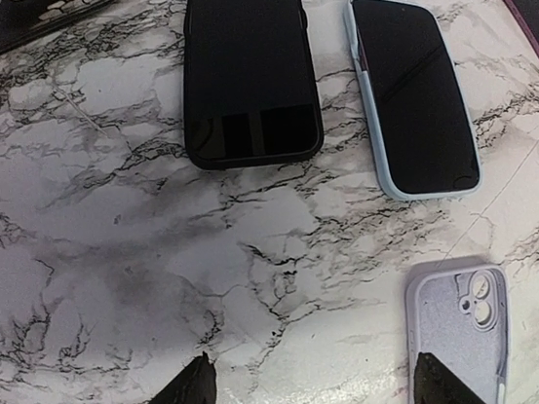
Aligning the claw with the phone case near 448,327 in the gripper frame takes 0.08 m to the right and 0.06 m down.
